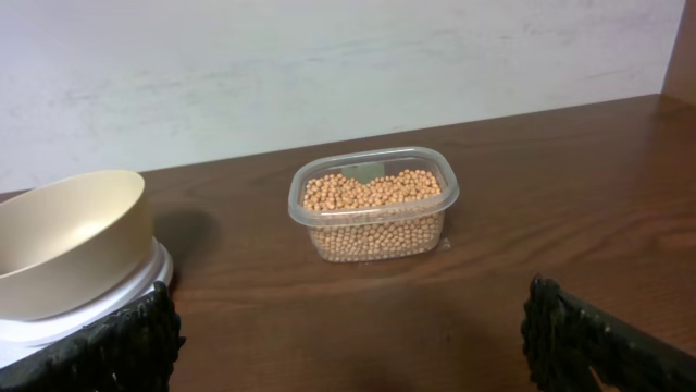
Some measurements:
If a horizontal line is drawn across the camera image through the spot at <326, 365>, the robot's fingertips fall above it.
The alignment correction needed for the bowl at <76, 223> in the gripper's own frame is 29.1 cm to the left and 11.4 cm down.
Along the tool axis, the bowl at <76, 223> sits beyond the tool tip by 25.6 cm.
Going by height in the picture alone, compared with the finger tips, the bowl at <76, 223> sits higher.
